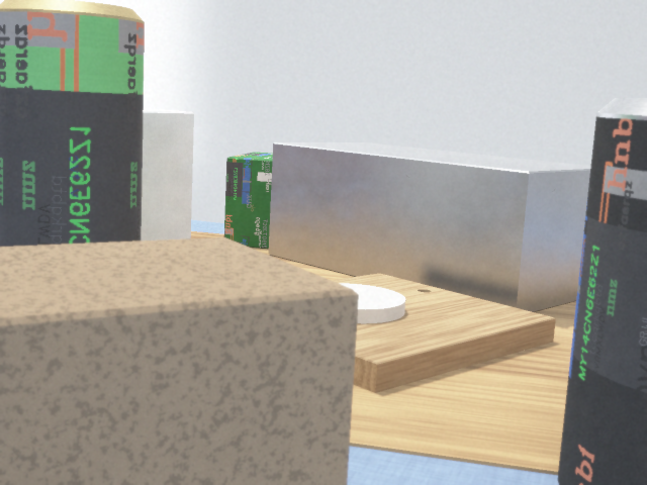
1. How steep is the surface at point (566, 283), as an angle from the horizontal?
90°
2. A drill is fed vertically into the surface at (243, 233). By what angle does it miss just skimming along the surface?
0°
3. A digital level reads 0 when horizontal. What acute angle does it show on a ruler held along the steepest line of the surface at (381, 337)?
0°
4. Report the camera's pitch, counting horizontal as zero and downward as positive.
10°
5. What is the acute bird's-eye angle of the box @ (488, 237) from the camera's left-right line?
45°
